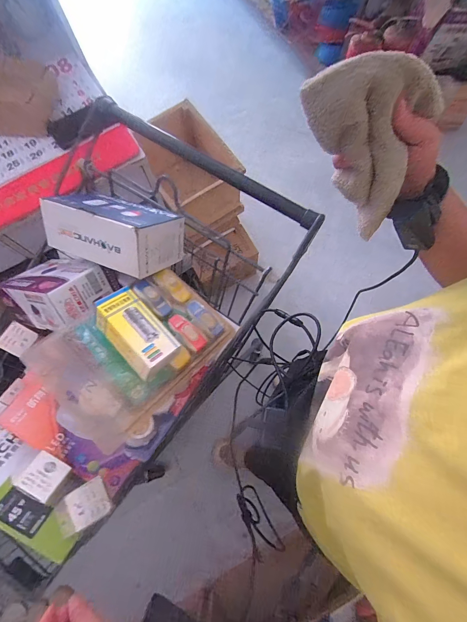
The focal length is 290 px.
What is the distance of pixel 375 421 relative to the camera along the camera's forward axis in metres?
0.230

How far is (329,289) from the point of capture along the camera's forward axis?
57.91 inches

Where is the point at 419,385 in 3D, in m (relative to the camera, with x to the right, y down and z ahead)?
(0.142, 0.057, 0.221)

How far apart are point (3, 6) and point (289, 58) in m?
1.821

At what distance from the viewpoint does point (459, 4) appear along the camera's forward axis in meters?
1.232

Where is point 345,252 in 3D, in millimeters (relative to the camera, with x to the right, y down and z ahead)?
(588, -307, 1521)

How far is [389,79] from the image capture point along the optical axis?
25.7 centimetres

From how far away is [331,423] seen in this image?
0.277m

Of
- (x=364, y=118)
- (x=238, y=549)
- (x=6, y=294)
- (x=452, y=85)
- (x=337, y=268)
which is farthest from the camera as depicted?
(x=452, y=85)

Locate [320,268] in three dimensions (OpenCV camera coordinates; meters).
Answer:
(0.455, -0.224, 1.518)

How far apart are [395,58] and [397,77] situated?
0.048 ft

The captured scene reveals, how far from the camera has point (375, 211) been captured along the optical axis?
337 mm

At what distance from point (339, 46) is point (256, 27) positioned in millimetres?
666

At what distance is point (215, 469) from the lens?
1273mm

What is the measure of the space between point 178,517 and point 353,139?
4.736 feet

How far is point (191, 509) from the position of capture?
4.057 feet

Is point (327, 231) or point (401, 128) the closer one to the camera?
point (401, 128)

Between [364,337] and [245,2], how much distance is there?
265.7cm

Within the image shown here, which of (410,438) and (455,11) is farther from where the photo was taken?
(455,11)

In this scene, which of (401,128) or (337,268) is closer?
(401,128)

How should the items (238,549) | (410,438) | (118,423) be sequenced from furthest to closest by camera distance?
(238,549) → (118,423) → (410,438)

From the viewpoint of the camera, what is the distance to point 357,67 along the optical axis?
25.0cm

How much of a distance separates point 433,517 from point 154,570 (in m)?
1.404
